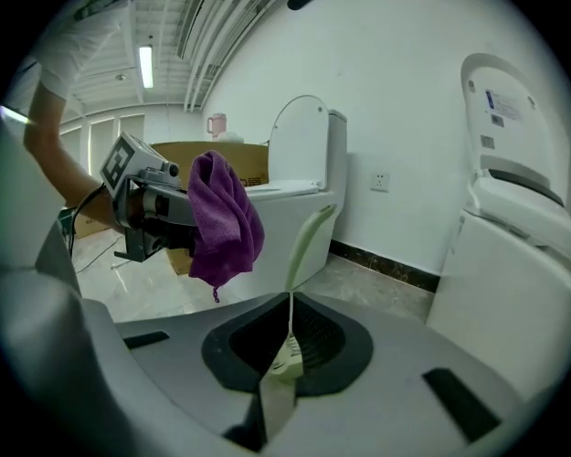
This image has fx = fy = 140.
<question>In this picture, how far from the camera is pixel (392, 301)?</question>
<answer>That's 44.3 cm.</answer>
